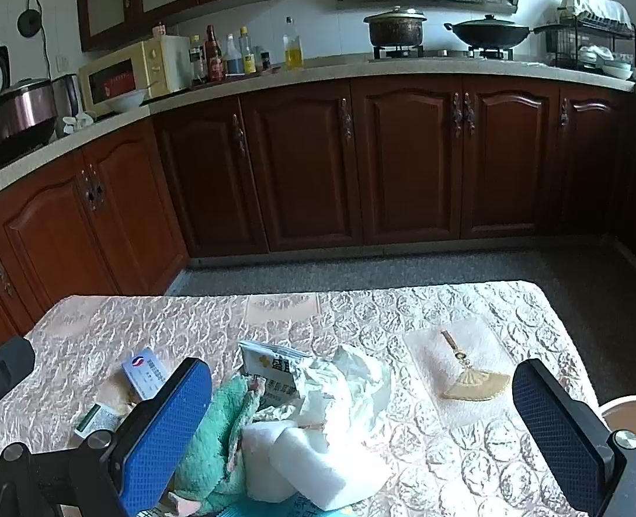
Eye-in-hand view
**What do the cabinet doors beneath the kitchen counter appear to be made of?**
They appear to be made of dark reddish-brown wood.

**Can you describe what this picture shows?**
A gripper with two wide-apart jaws faces a table with a patterned cover holding a pile of cloth, white crumpled items and small packages, with dark wooden kitchen cabinets and a counter of cookware and bottles behind it.

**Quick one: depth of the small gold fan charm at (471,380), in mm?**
322

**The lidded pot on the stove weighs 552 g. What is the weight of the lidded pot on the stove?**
552 g

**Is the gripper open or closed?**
The gripper is open, with its two jaws spread wide apart.

